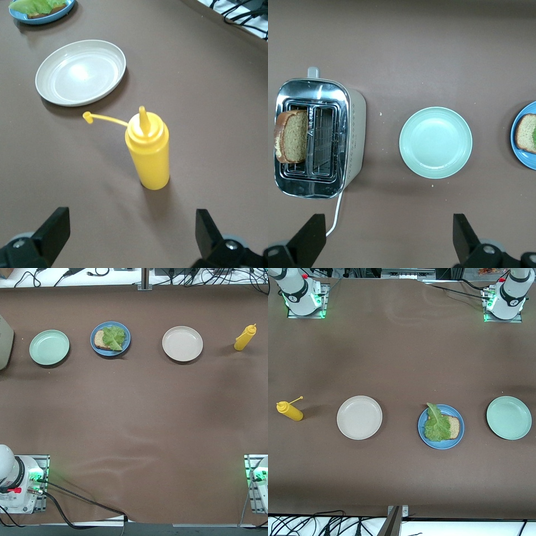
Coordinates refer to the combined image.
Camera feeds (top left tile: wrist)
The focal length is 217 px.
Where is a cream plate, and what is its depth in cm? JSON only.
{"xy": [80, 72], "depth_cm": 48.7}
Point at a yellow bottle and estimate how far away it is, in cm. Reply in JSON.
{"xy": [148, 151], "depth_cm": 22.4}
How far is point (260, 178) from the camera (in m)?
0.334
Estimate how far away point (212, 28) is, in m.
0.540
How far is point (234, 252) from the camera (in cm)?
9.9
